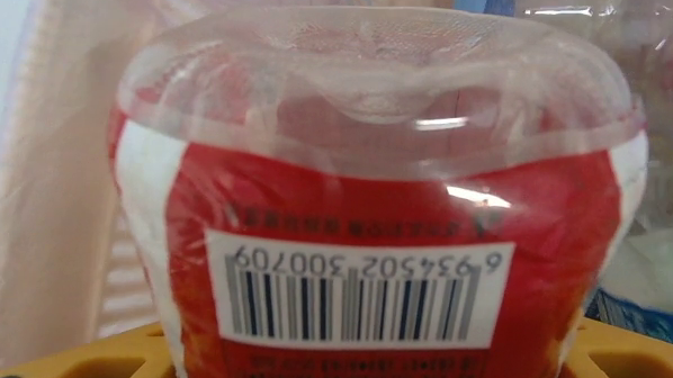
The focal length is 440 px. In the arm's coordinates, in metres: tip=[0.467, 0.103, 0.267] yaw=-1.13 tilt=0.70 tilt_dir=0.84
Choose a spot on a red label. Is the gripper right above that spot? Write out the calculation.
Red label: pixel (382, 264)
Where the gripper would land: (364, 328)
Gap right in the picture ≈ 0.017 m
Gap up in the picture ≈ 0.015 m
Picture right, in the arm's axes = (cos(yaw), sin(yaw)) = (cos(-1.13), sin(-1.13)) = (0.427, -0.904)
Picture up, in the arm's axes = (-sin(yaw), cos(yaw)) = (0.904, 0.427)
Move = gap right × picture right + gap up × picture up = 0.017 × (0.427, -0.904) + 0.015 × (0.904, 0.427) = (0.021, -0.009) m
Goal = tip + move = (0.467, 0.103) + (0.021, -0.009) = (0.488, 0.094) m
Distance to move = √(0.021² + (-0.009)²) = 0.023 m
Lined up (within 0.02 m)? 0.023 ≥ 0.02, so no
